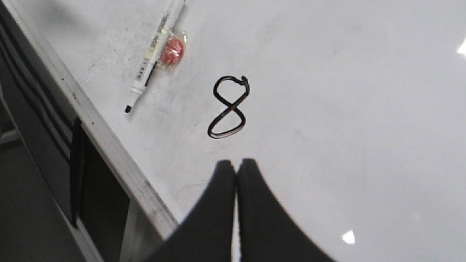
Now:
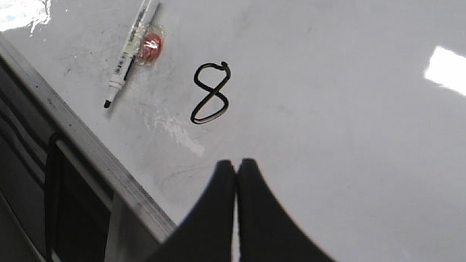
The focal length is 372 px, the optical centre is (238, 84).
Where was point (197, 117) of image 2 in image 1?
[213, 131]
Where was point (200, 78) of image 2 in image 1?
[219, 90]
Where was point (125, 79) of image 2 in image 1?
[146, 84]
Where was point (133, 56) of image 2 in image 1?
[154, 63]
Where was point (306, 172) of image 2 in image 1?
[317, 203]
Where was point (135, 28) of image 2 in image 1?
[157, 34]
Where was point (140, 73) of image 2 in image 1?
[161, 78]
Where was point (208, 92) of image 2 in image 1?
[226, 107]
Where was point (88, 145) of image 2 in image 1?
[109, 146]
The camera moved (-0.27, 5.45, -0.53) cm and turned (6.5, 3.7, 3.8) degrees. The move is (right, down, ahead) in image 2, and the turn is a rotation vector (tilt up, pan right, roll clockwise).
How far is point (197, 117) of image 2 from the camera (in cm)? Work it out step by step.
Same point in image 1: (213, 131)
Lens distortion: small
With the camera's turn undone = (213, 131) rotated by (-6.5, -3.7, -3.8) degrees = (193, 178)
Disparity in y = 178 − 117 = 61 px
Pixels from centre = 178 − 84 = 94 px
Depth = (focal length × move down − pixels from centre × move ahead) / disparity = (372 × 5.45 − 94 × (-0.53)) / 61 = (2027.4 − (-49.82)) / 61 = 2077.22 / 61 = 34.1 cm
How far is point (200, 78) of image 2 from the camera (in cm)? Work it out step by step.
Same point in image 1: (219, 90)
Lens distortion: small
With the camera's turn undone = (219, 90) rotated by (-6.5, -3.7, -3.8) degrees = (196, 135)
Disparity in y = 135 − 78 = 57 px
Pixels from centre = 135 − 84 = 51 px
Depth = (focal length × move down − pixels from centre × move ahead) / disparity = (372 × 5.45 − 51 × (-0.53)) / 57 = (2027.4 − (-27.03)) / 57 = 2054.43 / 57 = 36.0 cm
